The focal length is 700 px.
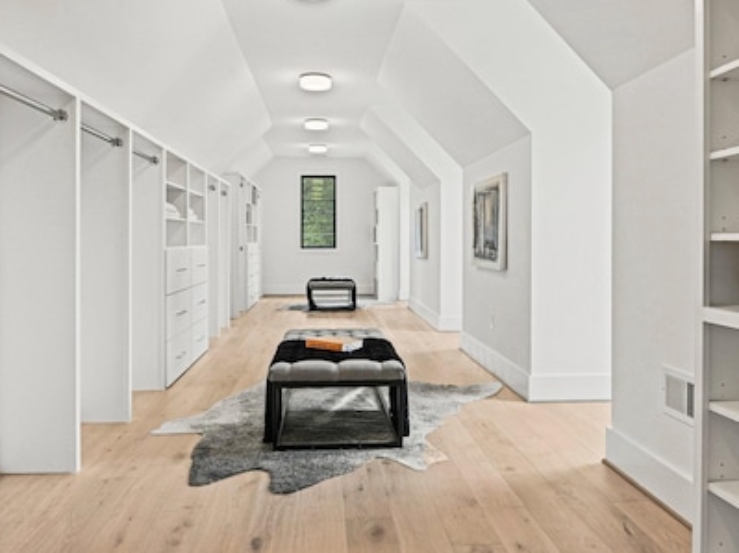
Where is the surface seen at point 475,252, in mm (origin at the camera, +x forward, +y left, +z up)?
(6432, -967, 225)

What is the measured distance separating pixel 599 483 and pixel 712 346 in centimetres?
149

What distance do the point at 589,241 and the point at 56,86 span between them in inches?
136

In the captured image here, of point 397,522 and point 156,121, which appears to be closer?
point 397,522

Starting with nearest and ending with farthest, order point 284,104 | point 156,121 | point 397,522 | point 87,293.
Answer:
1. point 397,522
2. point 87,293
3. point 156,121
4. point 284,104

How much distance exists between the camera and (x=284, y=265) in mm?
13333

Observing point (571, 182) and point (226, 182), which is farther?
point (226, 182)

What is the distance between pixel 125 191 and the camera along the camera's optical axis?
4211mm

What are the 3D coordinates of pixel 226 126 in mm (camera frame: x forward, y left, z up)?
(7469, 1533, 1615)

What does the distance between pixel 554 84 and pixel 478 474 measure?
264 cm

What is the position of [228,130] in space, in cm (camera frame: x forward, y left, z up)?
(767, 155, 162)

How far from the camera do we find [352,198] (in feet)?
43.8

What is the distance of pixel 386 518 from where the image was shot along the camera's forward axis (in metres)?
2.81

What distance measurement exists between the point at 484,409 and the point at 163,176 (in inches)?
108

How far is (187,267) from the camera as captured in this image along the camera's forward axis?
5.75 meters

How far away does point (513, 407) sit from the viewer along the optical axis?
15.3 ft

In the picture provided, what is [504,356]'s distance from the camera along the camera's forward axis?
5483mm

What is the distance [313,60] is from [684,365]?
413 cm

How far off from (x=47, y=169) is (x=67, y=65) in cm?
73

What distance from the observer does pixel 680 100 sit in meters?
2.82

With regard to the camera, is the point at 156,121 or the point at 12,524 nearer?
the point at 12,524

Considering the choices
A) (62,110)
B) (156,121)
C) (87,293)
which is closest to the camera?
(62,110)

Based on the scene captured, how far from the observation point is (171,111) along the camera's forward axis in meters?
5.73
